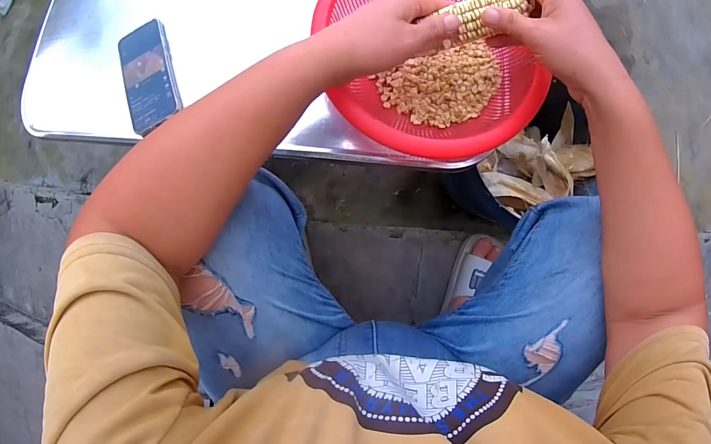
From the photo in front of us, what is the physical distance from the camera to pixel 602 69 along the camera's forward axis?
0.789ft

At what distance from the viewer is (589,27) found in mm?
241

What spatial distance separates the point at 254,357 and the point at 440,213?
686 millimetres

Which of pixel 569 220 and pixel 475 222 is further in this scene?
pixel 475 222

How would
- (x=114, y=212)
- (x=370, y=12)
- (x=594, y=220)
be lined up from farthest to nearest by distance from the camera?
1. (x=594, y=220)
2. (x=370, y=12)
3. (x=114, y=212)

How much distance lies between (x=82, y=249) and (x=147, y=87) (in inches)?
12.13

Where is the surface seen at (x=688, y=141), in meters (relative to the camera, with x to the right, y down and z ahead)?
(1.101, -0.228, 0.899)

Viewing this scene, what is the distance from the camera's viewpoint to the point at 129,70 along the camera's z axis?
1.417 ft

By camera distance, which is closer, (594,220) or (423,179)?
(594,220)

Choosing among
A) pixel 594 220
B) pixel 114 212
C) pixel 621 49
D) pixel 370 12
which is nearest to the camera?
pixel 114 212

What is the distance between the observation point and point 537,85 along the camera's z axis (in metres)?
0.349

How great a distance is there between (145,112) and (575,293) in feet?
1.807

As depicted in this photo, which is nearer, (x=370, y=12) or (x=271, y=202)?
(x=370, y=12)

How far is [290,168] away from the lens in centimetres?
96.1

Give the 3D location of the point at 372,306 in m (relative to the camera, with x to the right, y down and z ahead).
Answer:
(0.032, 0.173, 0.770)

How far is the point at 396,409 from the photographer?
0.257m

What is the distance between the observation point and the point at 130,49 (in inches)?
16.99

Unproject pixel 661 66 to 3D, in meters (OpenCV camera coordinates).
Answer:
(1.023, -0.489, 0.900)

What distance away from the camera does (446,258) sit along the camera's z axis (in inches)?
29.84

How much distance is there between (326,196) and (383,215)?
0.494 ft

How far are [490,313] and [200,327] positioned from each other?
310mm

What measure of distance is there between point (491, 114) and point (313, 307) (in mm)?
305

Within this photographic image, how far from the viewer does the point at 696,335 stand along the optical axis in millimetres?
219
